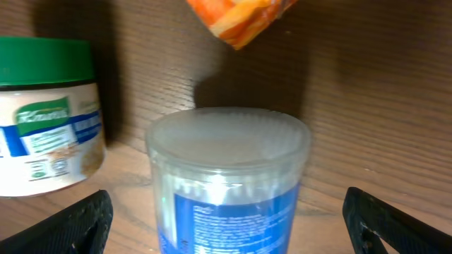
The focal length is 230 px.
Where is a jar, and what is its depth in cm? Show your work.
Location: (52, 144)
Edges: (52, 39), (52, 190)
Apparent span = 190 - 39 = 151 px
Actual span: about 8.2 cm
Distance = focal length * actual span / apparent span = 230 * 8.2 / 151 = 12.5 cm
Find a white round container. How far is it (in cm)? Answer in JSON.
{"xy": [229, 215], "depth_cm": 9.4}
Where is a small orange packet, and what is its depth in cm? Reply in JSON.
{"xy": [236, 18], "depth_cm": 9.1}
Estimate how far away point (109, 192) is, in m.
0.195
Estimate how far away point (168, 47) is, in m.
0.151
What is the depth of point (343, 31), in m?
0.132
